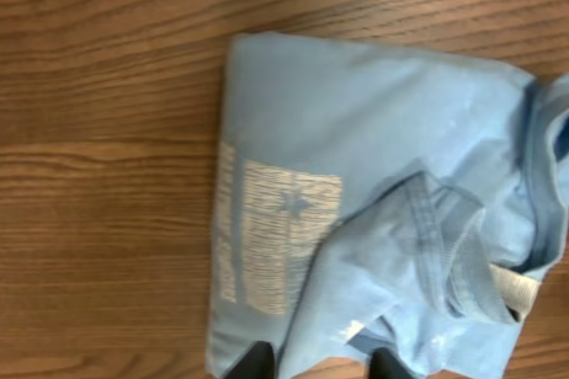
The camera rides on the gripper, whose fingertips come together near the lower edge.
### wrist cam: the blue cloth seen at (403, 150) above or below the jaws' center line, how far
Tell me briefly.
About 0.013 m up.

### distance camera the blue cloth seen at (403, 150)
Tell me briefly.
About 0.210 m.

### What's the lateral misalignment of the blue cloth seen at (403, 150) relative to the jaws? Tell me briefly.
About 0.042 m to the right.

